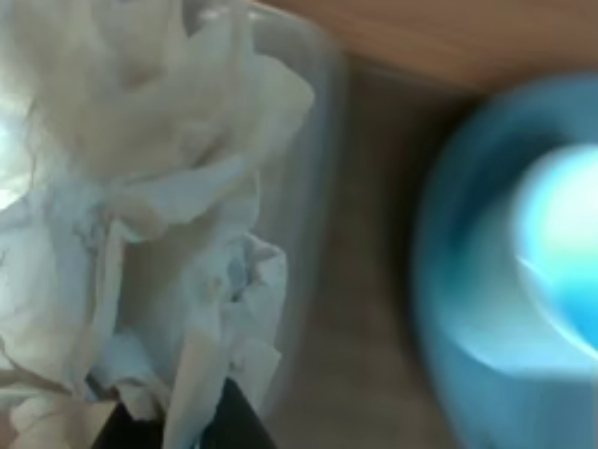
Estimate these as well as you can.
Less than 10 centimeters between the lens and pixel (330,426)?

No

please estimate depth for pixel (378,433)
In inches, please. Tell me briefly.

Pixel (378,433) sits 12.8 inches from the camera.

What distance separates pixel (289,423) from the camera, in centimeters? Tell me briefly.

The camera sees pixel (289,423) at a depth of 31.4 centimeters.

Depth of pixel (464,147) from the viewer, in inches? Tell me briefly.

Pixel (464,147) lies at roughly 13.1 inches from the camera.

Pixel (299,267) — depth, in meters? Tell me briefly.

The distance from the camera to pixel (299,267) is 0.333 meters.

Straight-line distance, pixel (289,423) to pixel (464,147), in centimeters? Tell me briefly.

Between pixel (289,423) and pixel (464,147), the distance is 13.1 centimeters.

